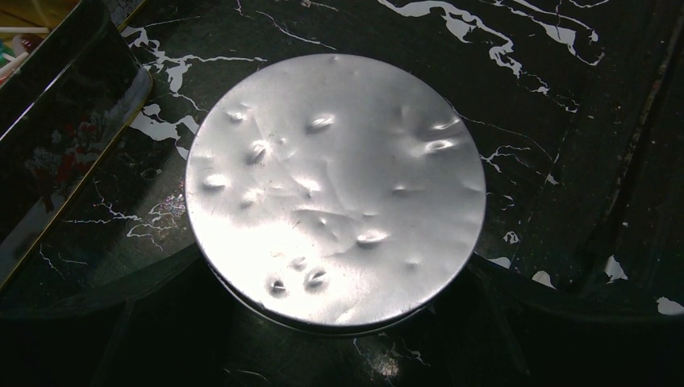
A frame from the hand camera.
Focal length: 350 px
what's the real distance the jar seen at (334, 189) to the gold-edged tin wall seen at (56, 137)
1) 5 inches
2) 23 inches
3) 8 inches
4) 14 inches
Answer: 1
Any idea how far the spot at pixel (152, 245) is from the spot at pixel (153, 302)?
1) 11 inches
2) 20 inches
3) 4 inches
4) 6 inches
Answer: 3
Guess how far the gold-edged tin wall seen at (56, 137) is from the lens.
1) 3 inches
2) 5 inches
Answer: 2
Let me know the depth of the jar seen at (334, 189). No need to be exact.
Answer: 4 inches.
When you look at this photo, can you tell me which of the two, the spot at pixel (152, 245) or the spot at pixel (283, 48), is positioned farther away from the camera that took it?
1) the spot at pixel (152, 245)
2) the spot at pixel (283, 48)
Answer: 2
